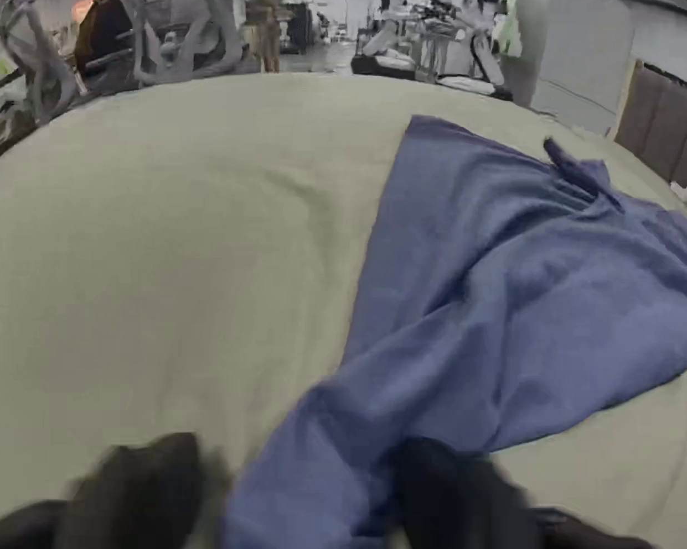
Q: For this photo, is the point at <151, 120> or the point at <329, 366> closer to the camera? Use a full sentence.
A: Between the point at <151, 120> and the point at <329, 366>, the one more in the foreground is the point at <329, 366>.
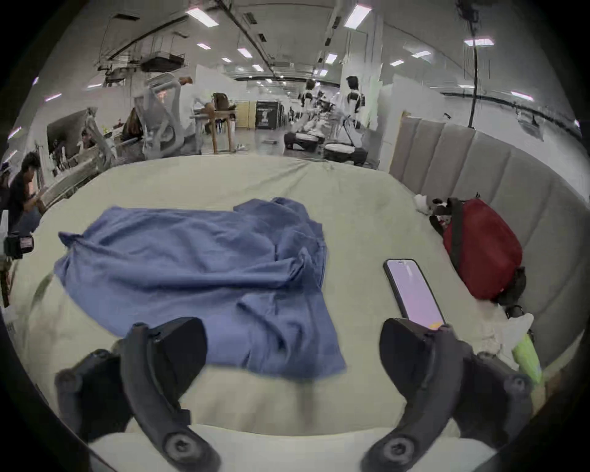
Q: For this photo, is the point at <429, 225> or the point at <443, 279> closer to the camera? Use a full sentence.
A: Between the point at <429, 225> and the point at <443, 279>, the one more in the foreground is the point at <443, 279>.
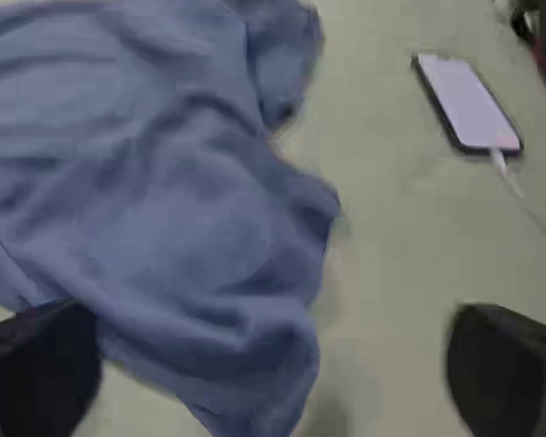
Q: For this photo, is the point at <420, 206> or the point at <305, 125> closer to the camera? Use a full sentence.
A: Between the point at <420, 206> and the point at <305, 125>, the one more in the foreground is the point at <420, 206>.
